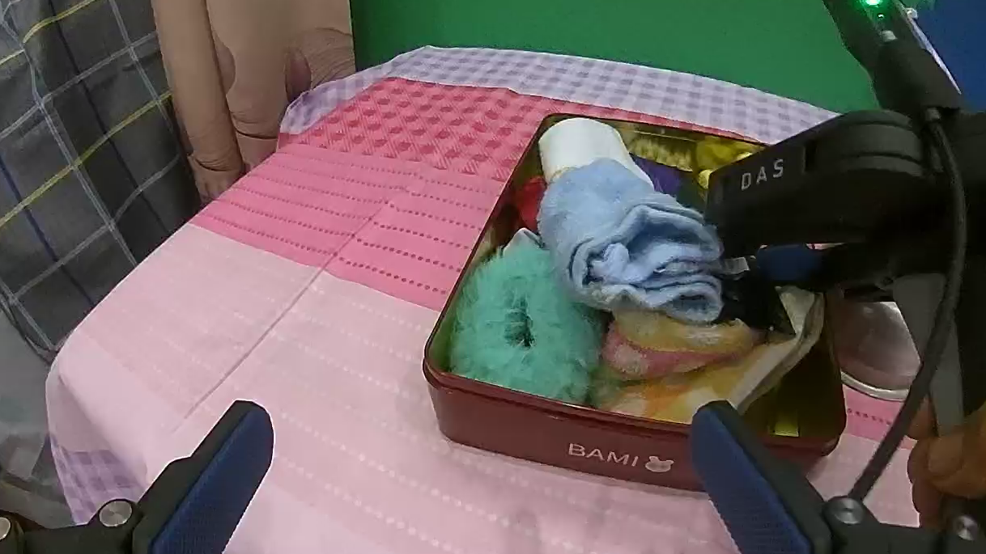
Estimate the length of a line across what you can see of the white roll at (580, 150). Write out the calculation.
True span ~ 5.4 cm
Endpoints: (538, 152), (626, 148)
Span in the image = sqrt((626 - 538)**2 + (152 - 148)**2) = 88 px
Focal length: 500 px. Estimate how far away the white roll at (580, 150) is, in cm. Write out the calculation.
Depth = focal length * true span / span in the image = 500 * 5.4 / 88 = 30.7 cm
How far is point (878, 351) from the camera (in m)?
0.200
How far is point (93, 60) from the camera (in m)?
0.532
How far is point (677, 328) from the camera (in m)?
0.176
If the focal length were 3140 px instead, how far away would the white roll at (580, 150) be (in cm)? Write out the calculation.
Depth = focal length * true span / span in the image = 3140 * 5.4 / 88 = 192.7 cm
